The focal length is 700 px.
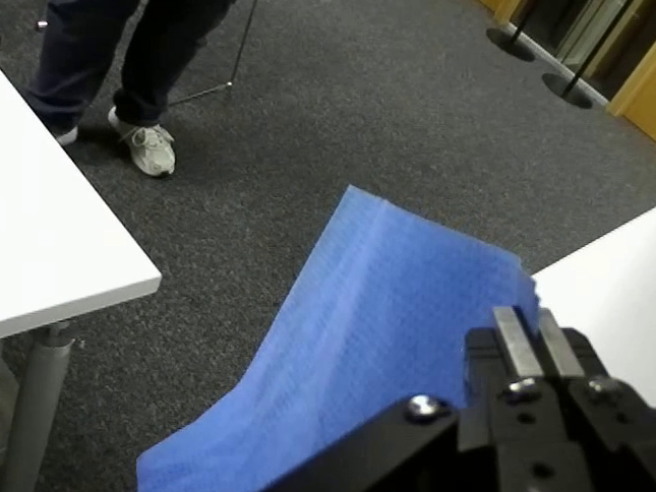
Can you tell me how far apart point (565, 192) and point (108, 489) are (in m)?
2.39

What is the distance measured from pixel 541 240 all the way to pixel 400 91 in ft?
3.18

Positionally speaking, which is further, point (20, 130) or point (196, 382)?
point (196, 382)

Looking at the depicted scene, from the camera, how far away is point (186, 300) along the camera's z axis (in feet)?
5.67

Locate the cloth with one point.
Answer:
(377, 312)

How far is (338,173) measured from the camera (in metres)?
2.43

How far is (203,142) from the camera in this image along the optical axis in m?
2.25

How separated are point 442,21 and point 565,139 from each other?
43.23 inches

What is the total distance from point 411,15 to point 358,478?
13.371 feet

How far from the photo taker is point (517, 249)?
8.293 ft

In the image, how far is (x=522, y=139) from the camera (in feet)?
10.85

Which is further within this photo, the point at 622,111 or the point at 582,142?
the point at 622,111

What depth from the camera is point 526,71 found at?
13.243ft

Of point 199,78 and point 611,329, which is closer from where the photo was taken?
point 611,329

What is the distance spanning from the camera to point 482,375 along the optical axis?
5.50 inches

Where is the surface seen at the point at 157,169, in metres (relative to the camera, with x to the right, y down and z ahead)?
(-0.475, -0.215, 2.017)

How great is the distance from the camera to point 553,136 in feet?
11.49

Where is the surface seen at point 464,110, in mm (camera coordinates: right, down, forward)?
(652, -644, 3280)
